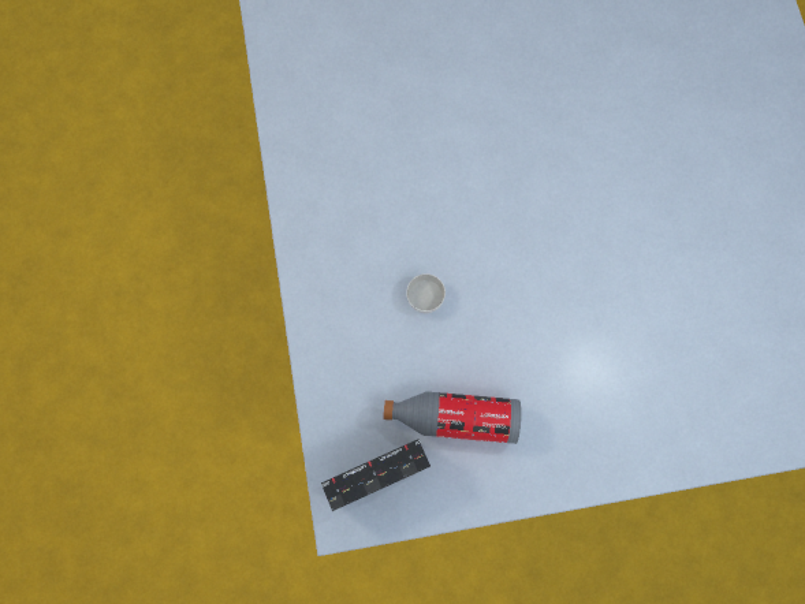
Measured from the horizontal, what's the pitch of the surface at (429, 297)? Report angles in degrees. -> 0 degrees
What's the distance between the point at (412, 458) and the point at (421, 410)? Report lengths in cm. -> 7.9cm
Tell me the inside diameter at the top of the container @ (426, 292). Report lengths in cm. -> 5.9cm
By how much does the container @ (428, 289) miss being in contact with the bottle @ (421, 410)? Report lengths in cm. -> 12.7cm
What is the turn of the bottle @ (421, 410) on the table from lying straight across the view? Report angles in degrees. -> 5 degrees
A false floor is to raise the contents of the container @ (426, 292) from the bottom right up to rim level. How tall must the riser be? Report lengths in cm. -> 2.4cm
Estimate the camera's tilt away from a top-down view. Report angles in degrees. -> 15 degrees
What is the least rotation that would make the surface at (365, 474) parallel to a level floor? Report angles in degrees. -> 0 degrees
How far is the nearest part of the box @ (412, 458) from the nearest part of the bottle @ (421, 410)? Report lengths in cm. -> 1.0cm
